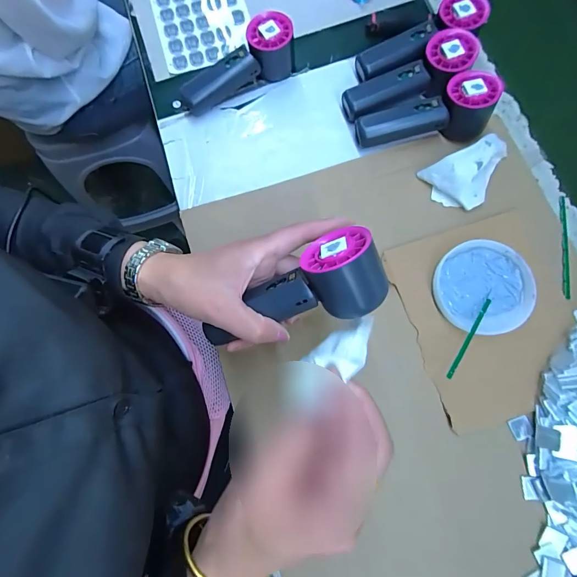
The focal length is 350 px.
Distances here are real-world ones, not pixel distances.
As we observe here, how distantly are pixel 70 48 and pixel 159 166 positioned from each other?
343 millimetres

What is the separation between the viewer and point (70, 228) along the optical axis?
0.31m

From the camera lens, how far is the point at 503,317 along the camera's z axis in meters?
0.37

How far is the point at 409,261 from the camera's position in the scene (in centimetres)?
39.4

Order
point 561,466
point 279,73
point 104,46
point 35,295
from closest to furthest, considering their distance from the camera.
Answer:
point 35,295, point 561,466, point 279,73, point 104,46

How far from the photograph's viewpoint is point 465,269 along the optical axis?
0.39 m

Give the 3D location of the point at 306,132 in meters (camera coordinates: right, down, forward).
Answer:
(0.024, -0.202, 0.447)

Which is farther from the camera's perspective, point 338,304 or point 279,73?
point 279,73

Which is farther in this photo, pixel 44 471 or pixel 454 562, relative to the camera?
pixel 454 562

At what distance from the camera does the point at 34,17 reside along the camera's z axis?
20.14 inches

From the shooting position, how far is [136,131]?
80.6 centimetres

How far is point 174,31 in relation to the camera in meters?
0.49

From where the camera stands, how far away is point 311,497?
19.5cm

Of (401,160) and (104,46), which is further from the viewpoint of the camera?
(104,46)

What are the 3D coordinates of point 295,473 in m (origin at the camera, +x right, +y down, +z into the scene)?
(0.004, 0.109, 0.203)

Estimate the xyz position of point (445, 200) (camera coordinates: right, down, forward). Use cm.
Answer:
(18.7, -10.5, 41.1)

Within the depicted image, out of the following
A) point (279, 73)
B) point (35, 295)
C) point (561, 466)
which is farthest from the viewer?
point (279, 73)

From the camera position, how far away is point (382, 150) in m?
0.43

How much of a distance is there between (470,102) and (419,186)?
0.10 meters

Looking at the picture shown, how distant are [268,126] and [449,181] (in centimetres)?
23.7

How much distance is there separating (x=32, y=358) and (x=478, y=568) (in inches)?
18.15

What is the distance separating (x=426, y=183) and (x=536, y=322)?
0.20 m

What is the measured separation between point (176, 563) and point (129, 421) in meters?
0.11
